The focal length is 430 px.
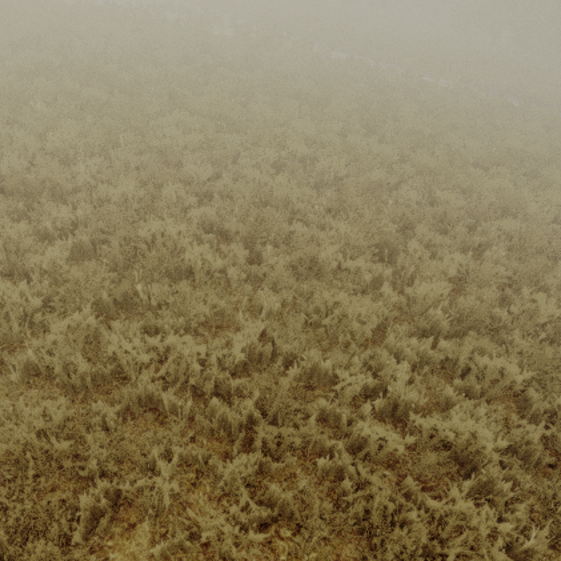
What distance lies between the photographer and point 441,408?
4.67 metres

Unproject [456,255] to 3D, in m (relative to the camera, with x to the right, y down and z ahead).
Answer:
(2.82, -0.38, 6.94)

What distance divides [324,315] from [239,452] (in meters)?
2.10

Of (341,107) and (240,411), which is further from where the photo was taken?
(341,107)

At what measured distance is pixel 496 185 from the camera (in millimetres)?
9804

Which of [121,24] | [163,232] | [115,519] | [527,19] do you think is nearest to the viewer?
[115,519]

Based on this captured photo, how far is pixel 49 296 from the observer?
4836 mm

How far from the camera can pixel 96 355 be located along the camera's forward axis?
4190mm

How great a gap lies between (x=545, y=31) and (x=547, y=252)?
34515mm

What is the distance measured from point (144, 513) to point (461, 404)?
10.9ft

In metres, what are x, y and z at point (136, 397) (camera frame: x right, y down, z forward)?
(-1.34, 1.10, 3.89)

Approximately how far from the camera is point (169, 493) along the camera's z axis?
3102mm

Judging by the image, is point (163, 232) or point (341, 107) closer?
point (163, 232)

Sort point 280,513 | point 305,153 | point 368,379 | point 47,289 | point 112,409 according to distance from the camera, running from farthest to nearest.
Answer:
point 305,153 > point 47,289 > point 368,379 > point 112,409 > point 280,513

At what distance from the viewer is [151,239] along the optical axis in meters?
5.99

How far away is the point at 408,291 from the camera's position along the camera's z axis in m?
5.67

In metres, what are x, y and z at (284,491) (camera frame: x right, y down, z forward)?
(0.03, 1.85, 3.61)

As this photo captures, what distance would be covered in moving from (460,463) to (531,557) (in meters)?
0.95

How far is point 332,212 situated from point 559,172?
22.5 feet

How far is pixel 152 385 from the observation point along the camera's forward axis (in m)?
3.98

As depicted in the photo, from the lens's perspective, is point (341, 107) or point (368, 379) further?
point (341, 107)

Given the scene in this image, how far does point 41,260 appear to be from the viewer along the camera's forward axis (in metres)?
5.13

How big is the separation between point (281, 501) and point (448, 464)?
5.90 feet
